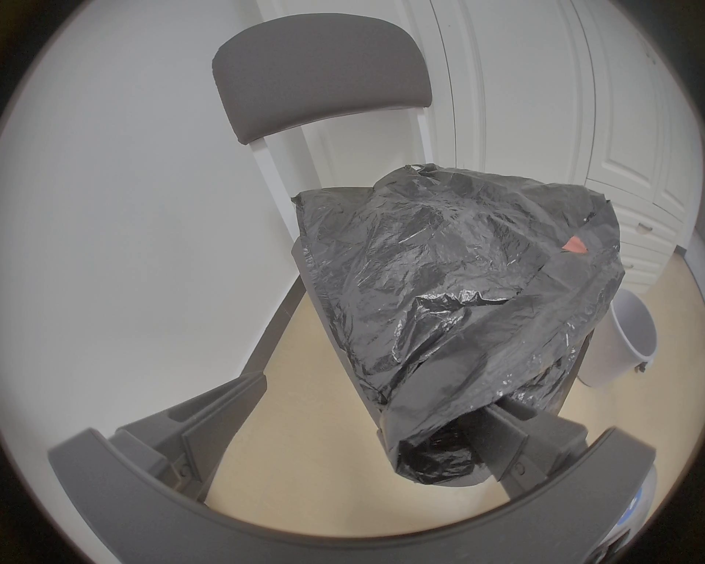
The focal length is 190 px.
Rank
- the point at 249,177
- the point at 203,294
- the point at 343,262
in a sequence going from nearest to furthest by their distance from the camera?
the point at 343,262
the point at 203,294
the point at 249,177

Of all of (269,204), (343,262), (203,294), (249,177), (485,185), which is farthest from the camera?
(269,204)

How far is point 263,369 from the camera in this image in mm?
629

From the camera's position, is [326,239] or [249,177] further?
[249,177]

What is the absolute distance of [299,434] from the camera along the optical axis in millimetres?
454

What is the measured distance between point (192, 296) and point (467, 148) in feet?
2.593

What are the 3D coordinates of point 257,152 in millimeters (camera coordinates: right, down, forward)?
(-148, -204, 243)

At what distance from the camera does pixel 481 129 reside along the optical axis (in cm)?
31.5

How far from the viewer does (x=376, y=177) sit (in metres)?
0.501

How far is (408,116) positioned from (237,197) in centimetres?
52.9

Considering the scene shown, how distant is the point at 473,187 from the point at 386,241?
18.6cm

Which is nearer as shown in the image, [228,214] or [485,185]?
[485,185]

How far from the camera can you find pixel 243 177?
1.696 ft

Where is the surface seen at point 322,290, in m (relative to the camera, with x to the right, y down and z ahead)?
(-0.028, 0.007, 0.175)

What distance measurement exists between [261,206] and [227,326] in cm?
42.0

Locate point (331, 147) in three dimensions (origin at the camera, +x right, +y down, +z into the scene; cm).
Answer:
(-5.9, -38.4, 46.9)

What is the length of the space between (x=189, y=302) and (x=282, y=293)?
373mm

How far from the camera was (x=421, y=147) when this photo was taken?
35.9 cm

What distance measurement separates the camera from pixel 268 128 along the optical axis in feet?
0.702

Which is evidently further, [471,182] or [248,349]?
[248,349]

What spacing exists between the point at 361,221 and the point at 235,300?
50.4cm

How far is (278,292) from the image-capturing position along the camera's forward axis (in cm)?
71.8

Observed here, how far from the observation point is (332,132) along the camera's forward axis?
0.435 metres
